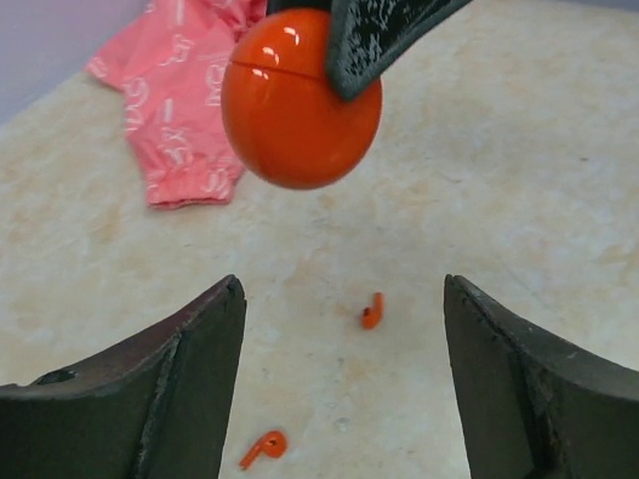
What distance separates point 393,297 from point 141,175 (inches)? Just about 11 inches.
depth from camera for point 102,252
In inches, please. About 17 inches from the camera.
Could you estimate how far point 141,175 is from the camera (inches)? 19 inches.
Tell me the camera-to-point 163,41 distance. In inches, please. About 22 inches from the camera.
